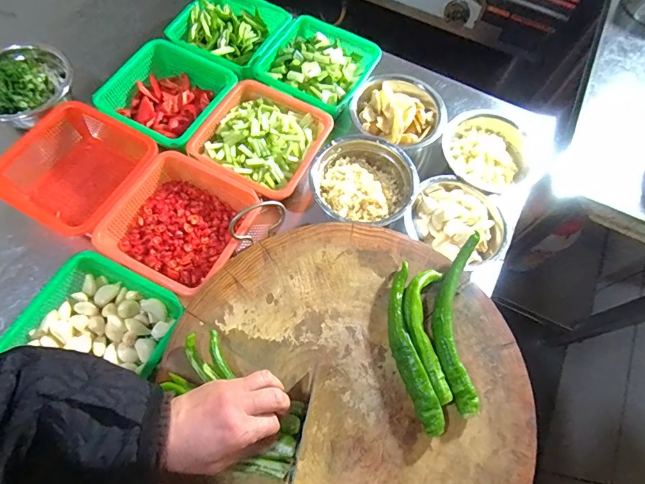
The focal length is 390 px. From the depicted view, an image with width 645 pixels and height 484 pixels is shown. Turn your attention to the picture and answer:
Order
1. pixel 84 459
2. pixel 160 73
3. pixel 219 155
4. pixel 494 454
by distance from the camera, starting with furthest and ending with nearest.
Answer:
pixel 160 73, pixel 219 155, pixel 494 454, pixel 84 459

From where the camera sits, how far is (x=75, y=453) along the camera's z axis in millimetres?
292

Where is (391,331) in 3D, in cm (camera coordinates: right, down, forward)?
(8.0, 10.3, 44.9)

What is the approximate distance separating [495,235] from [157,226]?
493 mm

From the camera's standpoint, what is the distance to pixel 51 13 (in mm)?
787

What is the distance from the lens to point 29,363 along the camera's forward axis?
31.4cm

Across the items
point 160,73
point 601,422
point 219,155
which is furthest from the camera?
point 601,422

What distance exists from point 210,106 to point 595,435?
47.52 inches

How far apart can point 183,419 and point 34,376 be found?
119mm

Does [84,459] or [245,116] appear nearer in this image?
[84,459]

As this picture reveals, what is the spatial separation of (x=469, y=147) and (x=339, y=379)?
16.76 inches

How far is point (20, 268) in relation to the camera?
0.55m

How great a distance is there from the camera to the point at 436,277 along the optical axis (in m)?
0.48

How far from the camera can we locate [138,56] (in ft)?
2.08

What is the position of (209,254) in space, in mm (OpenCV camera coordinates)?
(-159, 18, 553)

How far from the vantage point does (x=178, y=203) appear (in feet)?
1.85

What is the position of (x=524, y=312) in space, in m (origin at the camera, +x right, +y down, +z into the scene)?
(0.627, 0.218, 1.218)

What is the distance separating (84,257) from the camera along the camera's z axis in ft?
1.63

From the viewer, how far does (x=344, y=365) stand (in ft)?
1.46

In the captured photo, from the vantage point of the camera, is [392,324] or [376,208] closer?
[392,324]

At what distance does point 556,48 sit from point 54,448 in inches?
62.03

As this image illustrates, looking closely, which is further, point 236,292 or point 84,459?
point 236,292

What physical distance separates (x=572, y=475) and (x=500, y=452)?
0.88 metres
